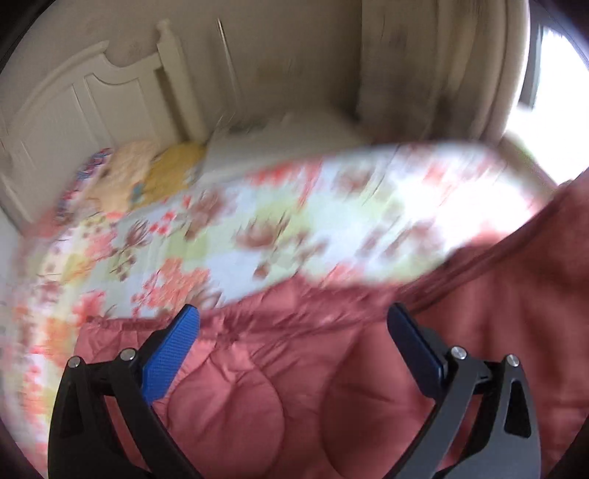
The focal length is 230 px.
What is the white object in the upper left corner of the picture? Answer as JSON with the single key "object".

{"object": "headboard"}

Tell me whether the point at <381, 55> is closer to the camera than the point seen at <182, 83>.

Yep.

Tell me whether the point at <275, 116> is closer to the camera than the point at <128, 173>.

Nope.

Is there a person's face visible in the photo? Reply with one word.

No

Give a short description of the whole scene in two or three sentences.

A dark reddish piece of fabric with gathered seams lies across a bed covered in a pale floral sheet. Two black gripper fingers with blue pads reach in from the bottom of the picture. A white headboard stands at the upper left, and a light-coloured curtain hangs at the upper right.

ok so the point at <131, 119> and the point at <104, 233>, which one is further away from the camera in this shot

The point at <131, 119>.

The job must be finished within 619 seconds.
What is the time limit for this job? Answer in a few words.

619 seconds

The point at <223, 289> is how far from the camera?

20.8 cm.

